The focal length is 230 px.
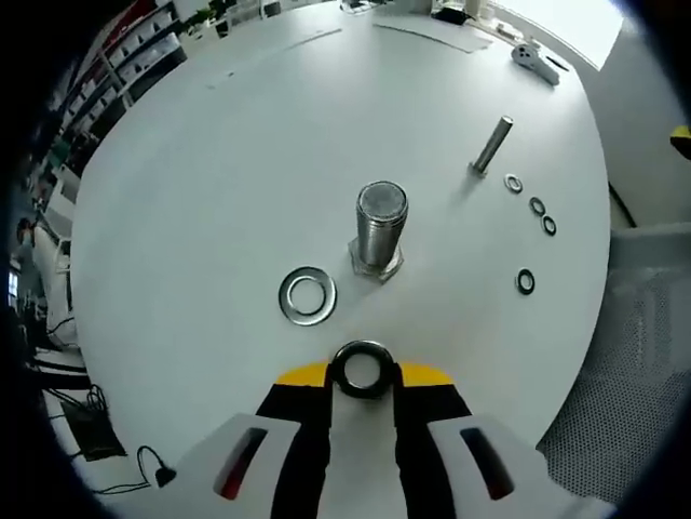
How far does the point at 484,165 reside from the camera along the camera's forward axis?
0.498ft

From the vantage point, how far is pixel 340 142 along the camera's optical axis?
0.171 meters

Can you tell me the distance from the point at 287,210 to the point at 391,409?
148 millimetres

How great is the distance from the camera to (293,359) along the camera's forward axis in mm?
125

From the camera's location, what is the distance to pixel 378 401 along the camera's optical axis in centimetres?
11.7

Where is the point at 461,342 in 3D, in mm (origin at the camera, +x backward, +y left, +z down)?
(-126, -65, 50)

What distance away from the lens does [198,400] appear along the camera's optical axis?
0.113 m

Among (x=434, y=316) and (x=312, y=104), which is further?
(x=312, y=104)

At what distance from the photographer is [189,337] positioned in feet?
0.417

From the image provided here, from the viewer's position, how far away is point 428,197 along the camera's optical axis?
0.155m

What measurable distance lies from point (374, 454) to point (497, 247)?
16.5 cm

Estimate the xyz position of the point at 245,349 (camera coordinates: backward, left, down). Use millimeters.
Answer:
(-126, 72, 57)

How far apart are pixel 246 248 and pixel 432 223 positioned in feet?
0.426

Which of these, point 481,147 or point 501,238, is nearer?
point 501,238

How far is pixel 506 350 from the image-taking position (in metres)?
0.122

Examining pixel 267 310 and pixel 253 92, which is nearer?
pixel 267 310

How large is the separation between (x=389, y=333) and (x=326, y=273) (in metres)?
0.053

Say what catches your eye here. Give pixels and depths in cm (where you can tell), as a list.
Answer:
- counter (216, 173): 16.7 cm
- thick threaded stud (379, 228): 8.6 cm
- dark ring-shaped washer (362, 368)
